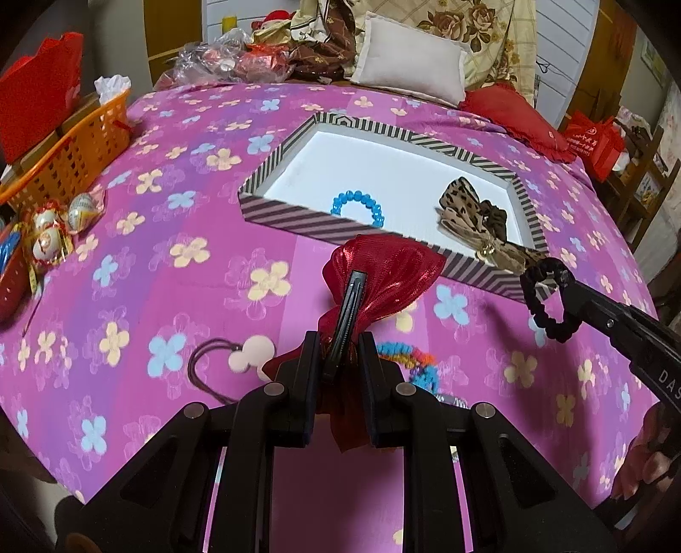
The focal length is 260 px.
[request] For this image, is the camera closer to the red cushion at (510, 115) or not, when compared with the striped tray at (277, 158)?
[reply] no
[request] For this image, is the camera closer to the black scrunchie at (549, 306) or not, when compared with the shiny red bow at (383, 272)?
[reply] no
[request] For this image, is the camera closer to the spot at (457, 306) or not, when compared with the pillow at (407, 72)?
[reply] yes
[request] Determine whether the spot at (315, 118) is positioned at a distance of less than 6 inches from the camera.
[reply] no
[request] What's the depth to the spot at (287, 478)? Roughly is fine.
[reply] approx. 5 inches
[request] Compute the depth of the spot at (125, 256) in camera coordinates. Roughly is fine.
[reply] approx. 8 inches
